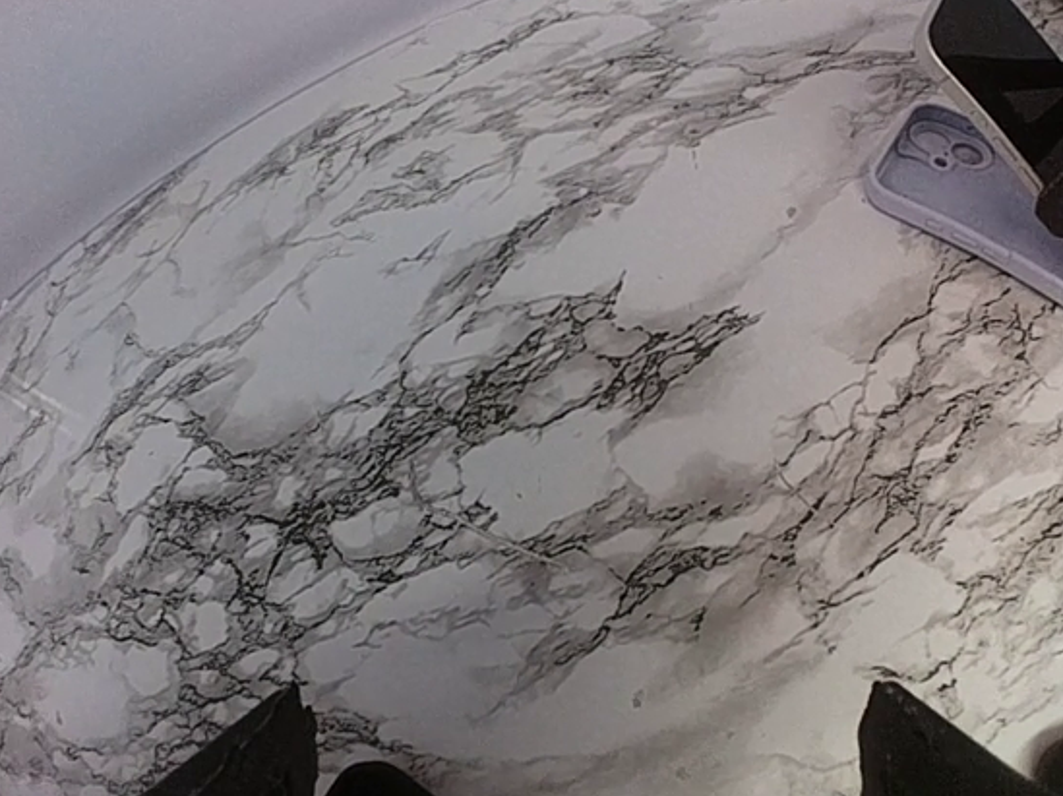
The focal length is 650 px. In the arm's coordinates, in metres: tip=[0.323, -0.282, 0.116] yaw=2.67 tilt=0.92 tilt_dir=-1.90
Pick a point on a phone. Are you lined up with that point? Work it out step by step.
Phone: pixel (974, 24)
Where the gripper would land if lowered straight down: (651, 718)
Offset right in the image ~ 0.138 m
Offset up in the image ~ 0.197 m
Image right, in the arm's axes = (cos(yaw), sin(yaw)) = (cos(2.67), sin(2.67)) = (-0.891, 0.454)
Image up, in the arm's axes = (-sin(yaw), cos(yaw)) = (-0.454, -0.891)
Move = offset right * image right + offset up * image up = 0.138 * (-0.891, 0.454) + 0.197 * (-0.454, -0.891) = (-0.212, -0.113) m
Target = tip + move = (0.323, -0.282) + (-0.212, -0.113) = (0.111, -0.395) m
Length of the move = sqrt((-0.212)**2 + (-0.113)**2) = 0.240 m
Lined up (within 0.02 m)? 0.240 >= 0.02, so no
